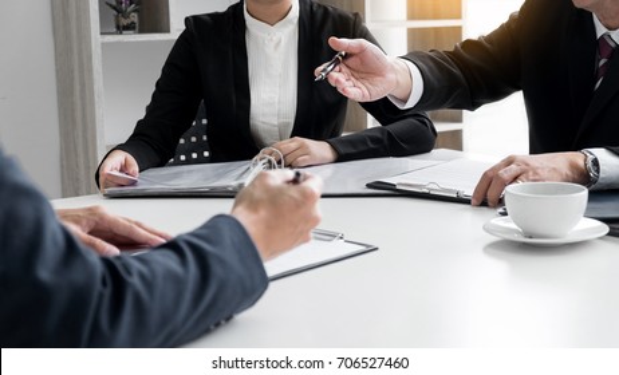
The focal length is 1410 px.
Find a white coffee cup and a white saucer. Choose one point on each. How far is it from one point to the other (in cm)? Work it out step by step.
White coffee cup: at (545, 208), depth ≈ 175.0 cm
White saucer: at (571, 237), depth ≈ 175.5 cm
Offset in the image plane ≈ 4.9 cm
Depth offset = 175.5 - 175.0 = 0.5 cm
Distance = √(offset in the image plane² + depth offset²) = √(4.9² + 0.5²) = 4.9 cm
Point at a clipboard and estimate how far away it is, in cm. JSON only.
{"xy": [315, 255], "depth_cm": 173.6}
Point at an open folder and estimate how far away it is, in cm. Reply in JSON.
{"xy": [241, 169], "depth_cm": 225.4}
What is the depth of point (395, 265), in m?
1.708
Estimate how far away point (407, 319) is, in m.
1.534
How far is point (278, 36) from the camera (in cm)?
270.2
